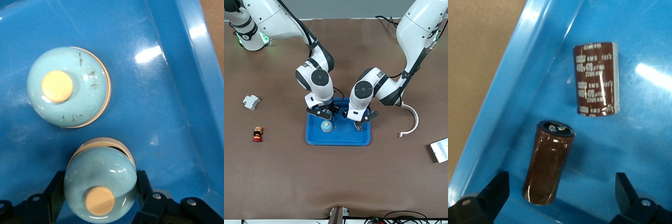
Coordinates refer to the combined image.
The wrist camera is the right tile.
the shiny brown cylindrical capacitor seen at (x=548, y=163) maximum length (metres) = 0.065
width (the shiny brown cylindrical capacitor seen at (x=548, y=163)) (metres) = 0.024
